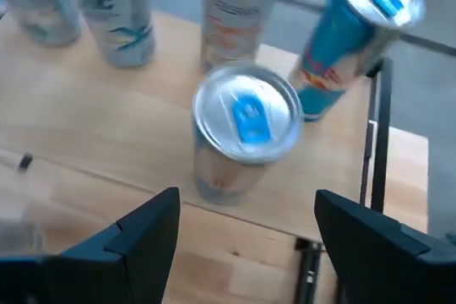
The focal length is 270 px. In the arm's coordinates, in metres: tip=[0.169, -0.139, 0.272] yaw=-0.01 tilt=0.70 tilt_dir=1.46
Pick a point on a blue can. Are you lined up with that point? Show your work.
Blue can: pixel (346, 54)
Where the gripper would land, going straight down: (227, 225)
Offset right in the picture ≈ 0.075 m
Offset up in the picture ≈ 0.108 m
Picture right, in the arm's axes = (cos(yaw), sin(yaw)) = (cos(-0.01), sin(-0.01)) = (1.000, -0.010)
Picture up, in the arm's axes = (-sin(yaw), cos(yaw)) = (0.010, 1.000)
Move = offset right × picture right + offset up × picture up = 0.075 × (1.000, -0.010) + 0.108 × (0.010, 1.000) = (0.076, 0.107) m
Goal = tip + move = (0.169, -0.139) + (0.076, 0.107) = (0.245, -0.032) m
Length of the move = √(0.076² + 0.107²) = 0.131 m
Lined up (within 0.02 m)? 0.131 ≥ 0.02, so no
